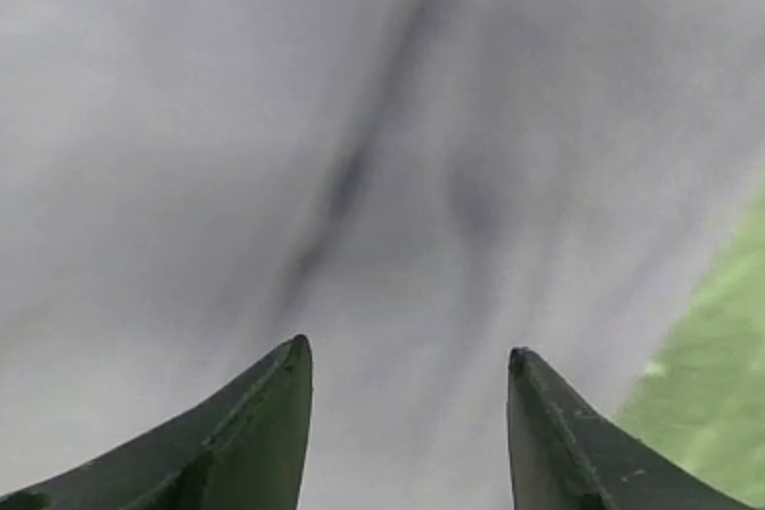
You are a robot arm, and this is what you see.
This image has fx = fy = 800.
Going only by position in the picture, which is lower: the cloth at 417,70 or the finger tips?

the finger tips

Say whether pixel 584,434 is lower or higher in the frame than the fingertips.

lower

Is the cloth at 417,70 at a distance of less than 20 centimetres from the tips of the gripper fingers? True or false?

true

